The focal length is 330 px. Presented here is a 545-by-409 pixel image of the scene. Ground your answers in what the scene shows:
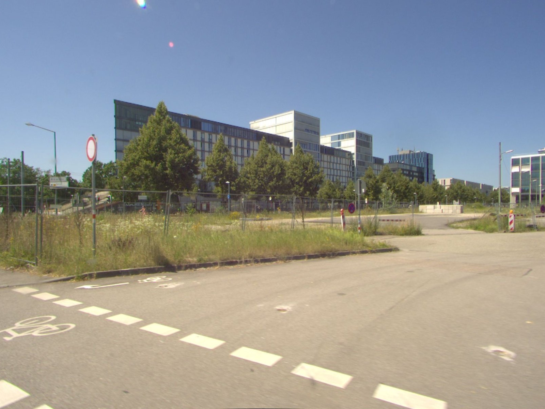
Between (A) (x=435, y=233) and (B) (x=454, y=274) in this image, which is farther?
(A) (x=435, y=233)

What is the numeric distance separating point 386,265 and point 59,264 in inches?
334

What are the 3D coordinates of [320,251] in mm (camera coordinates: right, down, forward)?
(1632, 1535, 11512)

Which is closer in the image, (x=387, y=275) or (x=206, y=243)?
(x=387, y=275)

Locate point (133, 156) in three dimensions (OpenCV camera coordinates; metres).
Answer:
(-17.36, -5.79, 41.21)

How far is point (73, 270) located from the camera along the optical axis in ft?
24.1

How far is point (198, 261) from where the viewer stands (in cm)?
892

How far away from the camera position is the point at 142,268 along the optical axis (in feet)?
26.5

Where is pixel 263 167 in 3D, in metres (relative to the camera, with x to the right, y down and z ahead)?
(-1.65, -5.88, 55.76)

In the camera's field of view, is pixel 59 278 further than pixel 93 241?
No

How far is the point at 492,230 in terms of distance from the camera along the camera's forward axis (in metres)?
23.8

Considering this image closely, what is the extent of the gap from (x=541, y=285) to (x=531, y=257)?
5.13 meters

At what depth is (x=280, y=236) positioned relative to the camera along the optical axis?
11.8 meters

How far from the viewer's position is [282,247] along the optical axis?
10.8 m

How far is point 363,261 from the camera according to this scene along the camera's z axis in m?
10.6

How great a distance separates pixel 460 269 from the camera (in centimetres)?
919

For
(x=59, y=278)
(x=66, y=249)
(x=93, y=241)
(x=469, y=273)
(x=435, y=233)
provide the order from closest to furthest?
(x=59, y=278)
(x=66, y=249)
(x=469, y=273)
(x=93, y=241)
(x=435, y=233)

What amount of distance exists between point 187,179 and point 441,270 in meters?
37.7

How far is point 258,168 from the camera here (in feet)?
197

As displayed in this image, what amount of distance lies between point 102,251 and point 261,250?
4460mm

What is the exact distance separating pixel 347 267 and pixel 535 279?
13.7ft

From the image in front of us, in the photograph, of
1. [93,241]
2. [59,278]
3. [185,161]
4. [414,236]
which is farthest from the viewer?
[185,161]

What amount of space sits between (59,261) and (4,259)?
1.75 metres
